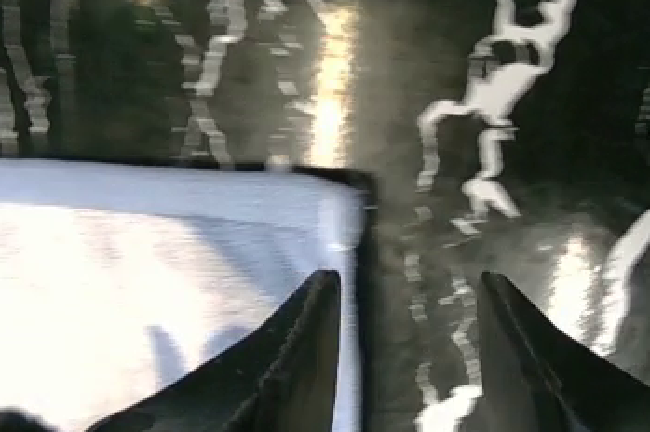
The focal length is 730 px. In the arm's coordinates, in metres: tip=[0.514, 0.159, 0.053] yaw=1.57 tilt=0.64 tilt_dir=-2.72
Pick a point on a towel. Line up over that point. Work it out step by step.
Towel: pixel (41, 287)
Spot straight below the gripper: (455, 223)
Gap right in the picture ≈ -0.140 m
Gap up in the picture ≈ -0.036 m
Picture right, in the arm's axes = (cos(yaw), sin(yaw)) = (cos(1.57), sin(1.57)) = (0.001, 1.000)
Picture up, in the arm's axes = (-sin(yaw), cos(yaw)) = (-1.000, 0.001)
Move = gap right × picture right + gap up × picture up = -0.140 × (0.001, 1.000) + (-0.036) × (-1.000, 0.001) = (0.036, -0.140) m
Target = tip + move = (0.514, 0.159) + (0.036, -0.140) = (0.550, 0.019) m
Length of the move = √(0.036² + (-0.140)²) = 0.145 m
Lined up to begin with (within 0.02 m)? 0.145 ≥ 0.02, so no
